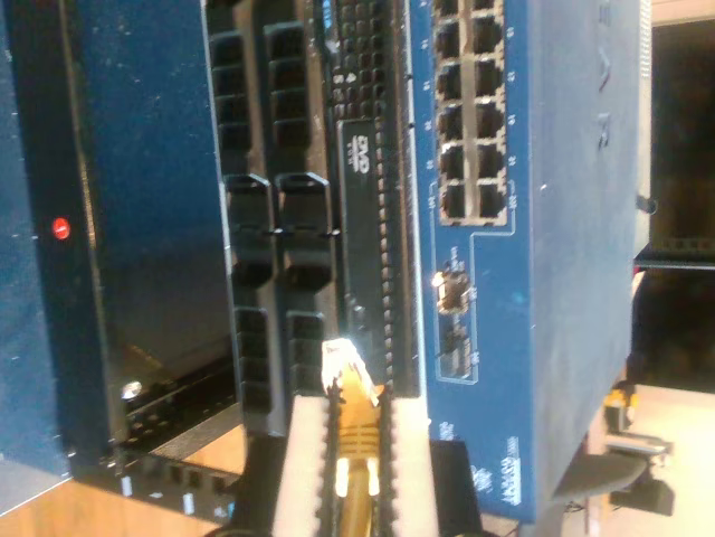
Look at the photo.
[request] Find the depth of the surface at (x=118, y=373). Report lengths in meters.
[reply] approx. 0.371 m
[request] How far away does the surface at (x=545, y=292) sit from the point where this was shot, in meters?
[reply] approx. 0.260 m
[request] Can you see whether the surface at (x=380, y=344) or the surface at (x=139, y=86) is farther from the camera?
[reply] the surface at (x=139, y=86)
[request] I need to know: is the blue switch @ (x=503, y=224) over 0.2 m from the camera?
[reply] yes
